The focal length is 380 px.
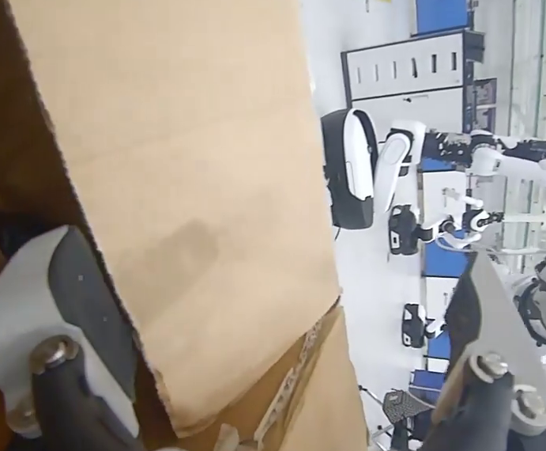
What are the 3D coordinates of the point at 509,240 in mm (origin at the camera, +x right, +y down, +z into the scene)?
(3684, 238, 5767)

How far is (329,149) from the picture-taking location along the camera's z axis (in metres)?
2.138

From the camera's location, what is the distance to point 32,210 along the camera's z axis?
0.192 m

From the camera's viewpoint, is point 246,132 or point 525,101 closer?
point 246,132

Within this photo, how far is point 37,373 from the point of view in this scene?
0.073 m

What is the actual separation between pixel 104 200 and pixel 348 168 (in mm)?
2066

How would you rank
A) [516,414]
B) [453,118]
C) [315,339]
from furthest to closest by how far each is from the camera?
[453,118], [315,339], [516,414]

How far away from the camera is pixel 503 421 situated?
0.070 m

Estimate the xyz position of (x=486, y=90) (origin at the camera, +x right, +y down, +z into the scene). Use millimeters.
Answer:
(3323, -2109, 5809)

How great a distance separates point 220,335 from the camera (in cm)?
15.3

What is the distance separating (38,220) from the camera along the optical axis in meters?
0.192

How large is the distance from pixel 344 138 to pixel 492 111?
5.132 metres

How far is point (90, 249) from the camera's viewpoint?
114 mm

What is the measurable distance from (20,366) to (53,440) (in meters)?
0.022

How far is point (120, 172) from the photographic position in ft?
0.375

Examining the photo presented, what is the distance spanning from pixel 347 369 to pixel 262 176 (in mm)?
129

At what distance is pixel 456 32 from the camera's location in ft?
8.366

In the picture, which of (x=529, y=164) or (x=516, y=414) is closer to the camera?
(x=516, y=414)

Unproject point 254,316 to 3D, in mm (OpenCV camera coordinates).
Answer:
(-8, 40, 167)

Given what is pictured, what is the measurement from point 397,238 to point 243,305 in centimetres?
489.9

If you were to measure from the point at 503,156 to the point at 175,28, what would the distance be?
6.819ft

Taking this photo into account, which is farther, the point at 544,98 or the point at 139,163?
the point at 544,98

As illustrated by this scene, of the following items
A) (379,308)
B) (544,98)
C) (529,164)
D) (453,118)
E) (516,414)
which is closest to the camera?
(516,414)
